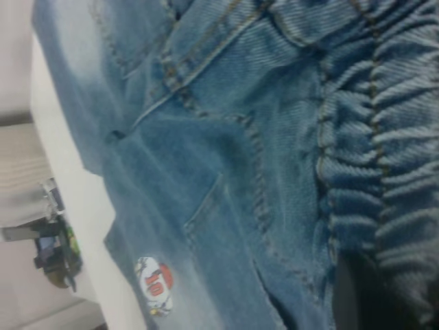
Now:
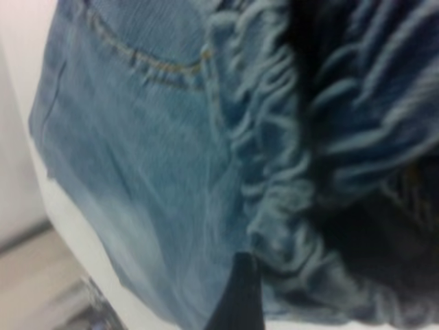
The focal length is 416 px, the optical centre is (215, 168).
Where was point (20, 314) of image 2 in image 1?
out of view
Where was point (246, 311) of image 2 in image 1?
on the gripper
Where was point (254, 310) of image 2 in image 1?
on the gripper
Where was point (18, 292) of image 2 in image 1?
out of view
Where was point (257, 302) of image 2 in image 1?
on the gripper
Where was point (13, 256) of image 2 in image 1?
out of view
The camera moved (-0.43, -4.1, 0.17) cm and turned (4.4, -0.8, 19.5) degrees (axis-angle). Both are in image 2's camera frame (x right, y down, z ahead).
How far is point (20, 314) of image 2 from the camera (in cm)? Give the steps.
Match in image 1: out of view, so can't triangulate
Estimated depth ~ 99.2 cm
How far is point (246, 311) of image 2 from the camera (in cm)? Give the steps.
Match in image 1: it moves with the camera, so can't triangulate
Estimated depth ~ 9.1 cm
